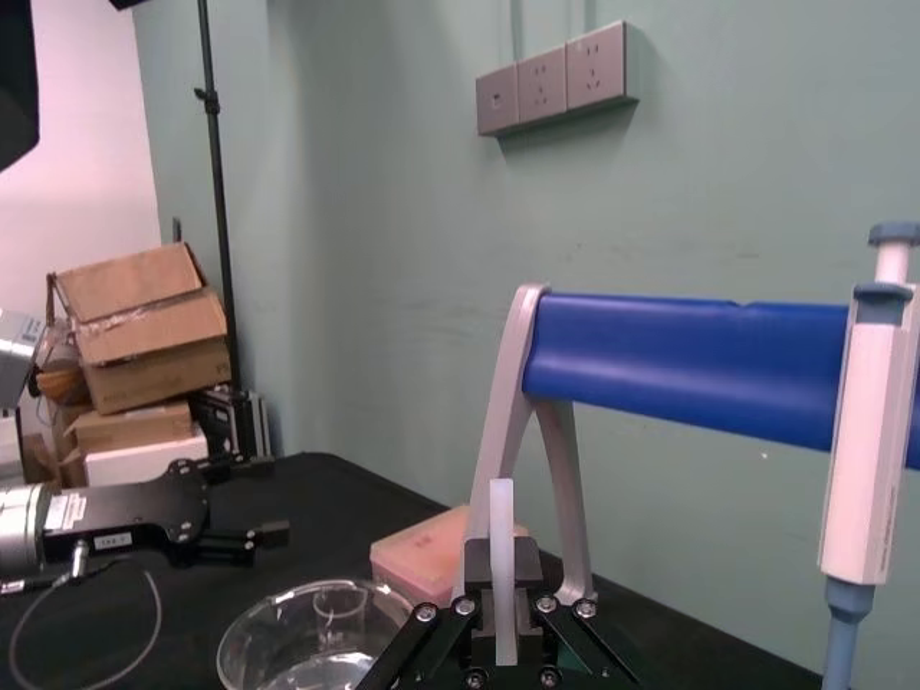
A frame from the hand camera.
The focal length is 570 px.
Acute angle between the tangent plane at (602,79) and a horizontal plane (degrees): 89
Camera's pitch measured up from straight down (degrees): 80
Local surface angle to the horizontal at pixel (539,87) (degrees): 89
